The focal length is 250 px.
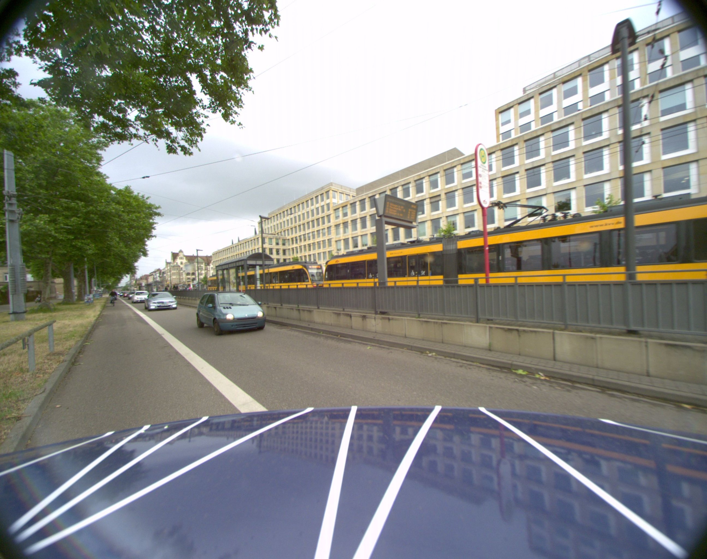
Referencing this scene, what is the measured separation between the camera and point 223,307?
33.7 feet

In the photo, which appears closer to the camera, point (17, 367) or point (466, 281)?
point (17, 367)

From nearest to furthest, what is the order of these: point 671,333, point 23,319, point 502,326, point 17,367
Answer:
point 671,333
point 502,326
point 17,367
point 23,319

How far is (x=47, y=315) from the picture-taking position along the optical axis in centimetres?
1711

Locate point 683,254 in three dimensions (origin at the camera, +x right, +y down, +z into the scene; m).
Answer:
(10.54, -0.89, 7.97)

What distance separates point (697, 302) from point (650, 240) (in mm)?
8054

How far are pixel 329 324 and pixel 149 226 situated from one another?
921 inches

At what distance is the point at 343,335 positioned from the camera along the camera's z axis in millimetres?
7533

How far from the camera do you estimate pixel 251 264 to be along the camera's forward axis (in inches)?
577

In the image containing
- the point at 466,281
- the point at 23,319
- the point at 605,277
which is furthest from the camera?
the point at 23,319

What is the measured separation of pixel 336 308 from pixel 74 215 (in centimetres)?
2414

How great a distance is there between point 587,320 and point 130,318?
20.2 metres

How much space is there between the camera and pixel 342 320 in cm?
801

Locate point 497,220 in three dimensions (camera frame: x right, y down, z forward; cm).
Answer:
(1990, -865, 3474)

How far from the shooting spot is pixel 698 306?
3.15m

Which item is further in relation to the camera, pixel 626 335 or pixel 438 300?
pixel 438 300

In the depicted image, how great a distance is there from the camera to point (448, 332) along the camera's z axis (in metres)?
5.43

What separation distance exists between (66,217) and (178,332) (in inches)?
724

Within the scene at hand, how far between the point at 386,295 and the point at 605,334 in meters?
4.28

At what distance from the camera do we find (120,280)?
3115 inches

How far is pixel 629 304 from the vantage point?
3583 mm

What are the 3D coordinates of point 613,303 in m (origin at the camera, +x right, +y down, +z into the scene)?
(3.84, 0.31, 3.69)

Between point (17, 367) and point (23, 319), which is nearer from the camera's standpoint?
point (17, 367)
